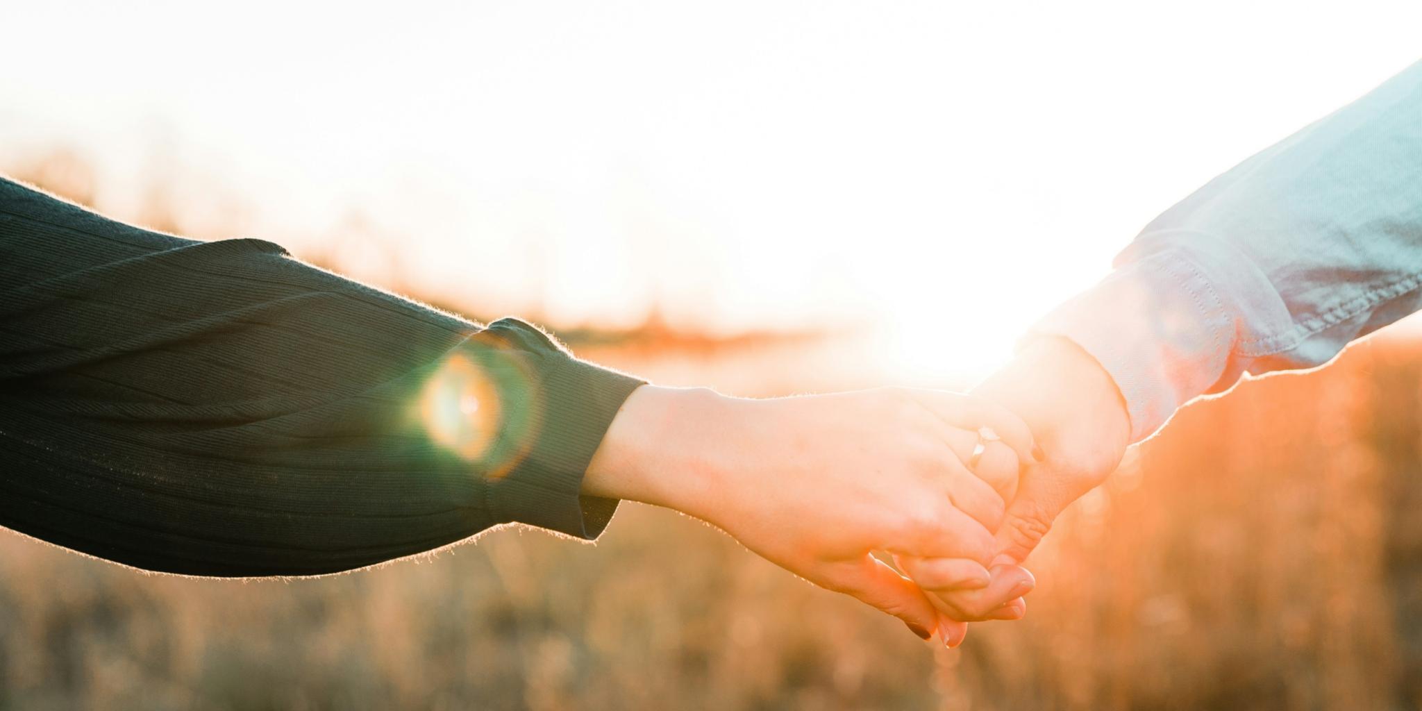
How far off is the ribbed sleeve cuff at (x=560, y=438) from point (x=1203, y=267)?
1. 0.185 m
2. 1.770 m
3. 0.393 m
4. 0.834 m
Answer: 3.
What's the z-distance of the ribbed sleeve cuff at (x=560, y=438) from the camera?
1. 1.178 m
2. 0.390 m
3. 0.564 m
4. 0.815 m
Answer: 3.
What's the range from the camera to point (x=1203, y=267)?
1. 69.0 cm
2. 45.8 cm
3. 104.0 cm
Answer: 1.
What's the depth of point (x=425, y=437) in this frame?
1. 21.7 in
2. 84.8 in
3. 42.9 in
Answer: 1.
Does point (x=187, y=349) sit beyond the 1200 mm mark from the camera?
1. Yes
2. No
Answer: 2.
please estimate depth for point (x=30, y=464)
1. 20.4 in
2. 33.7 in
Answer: 1.
